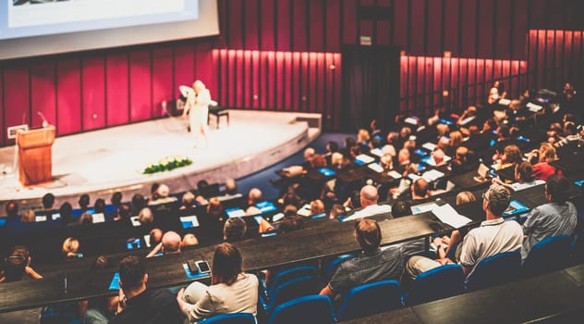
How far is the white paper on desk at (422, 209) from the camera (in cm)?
584.8
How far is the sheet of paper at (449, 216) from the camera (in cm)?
526.2
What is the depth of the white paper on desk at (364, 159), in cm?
979.7
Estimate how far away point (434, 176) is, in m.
8.109
